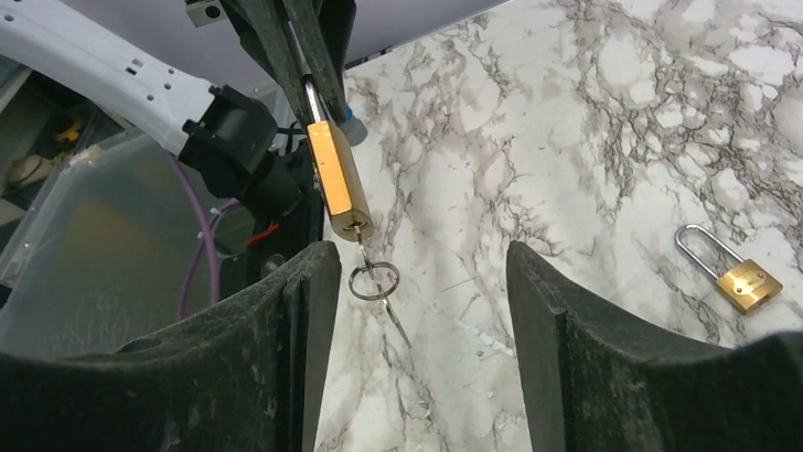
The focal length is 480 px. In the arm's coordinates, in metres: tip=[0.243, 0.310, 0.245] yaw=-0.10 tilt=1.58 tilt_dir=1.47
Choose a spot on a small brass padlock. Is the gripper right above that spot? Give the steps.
Small brass padlock: pixel (749, 286)
Going straight down, the gripper lands at: (549, 435)
Gap right in the image ≈ 0.145 m
Gap up in the image ≈ 0.074 m
Image right, in the arm's axes = (cos(yaw), sin(yaw)) = (cos(-0.10), sin(-0.10)) = (0.995, -0.100)
Image up, in the arm's axes = (-sin(yaw), cos(yaw)) = (0.100, 0.995)
Move = gap right * image right + gap up * image up = 0.145 * (0.995, -0.100) + 0.074 * (0.100, 0.995) = (0.152, 0.059) m
New position = tip + move = (0.243, 0.310) + (0.152, 0.059) = (0.395, 0.369) m
Length of the move = sqrt(0.152^2 + 0.059^2) = 0.163 m
Lined up (within 0.02 m)? 0.163 >= 0.02, so no
